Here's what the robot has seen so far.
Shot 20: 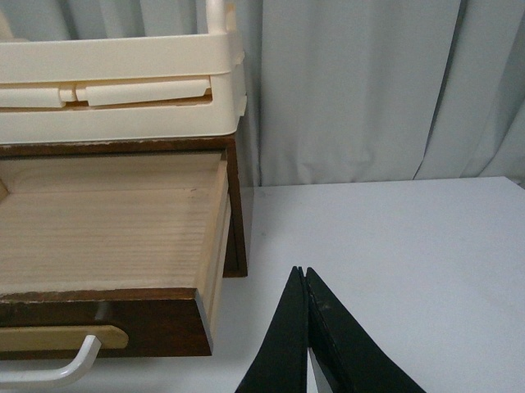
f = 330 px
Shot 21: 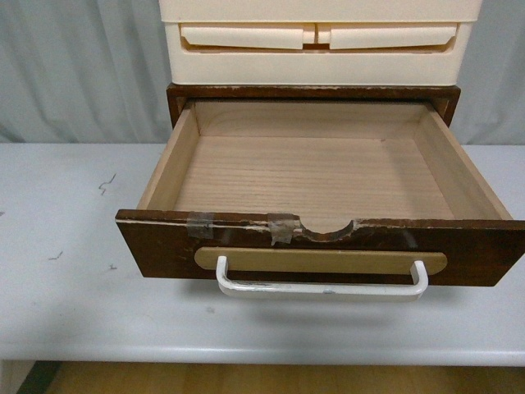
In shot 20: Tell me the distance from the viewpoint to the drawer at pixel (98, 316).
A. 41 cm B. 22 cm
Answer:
B.
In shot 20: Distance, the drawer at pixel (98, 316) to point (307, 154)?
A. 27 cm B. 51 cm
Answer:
B.
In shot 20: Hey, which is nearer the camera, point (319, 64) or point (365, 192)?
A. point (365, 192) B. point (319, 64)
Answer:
B.
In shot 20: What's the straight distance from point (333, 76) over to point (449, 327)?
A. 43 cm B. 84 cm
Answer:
A.
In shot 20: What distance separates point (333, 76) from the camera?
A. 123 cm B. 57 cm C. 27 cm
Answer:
B.
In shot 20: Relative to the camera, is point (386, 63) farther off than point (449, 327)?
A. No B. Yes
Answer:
B.
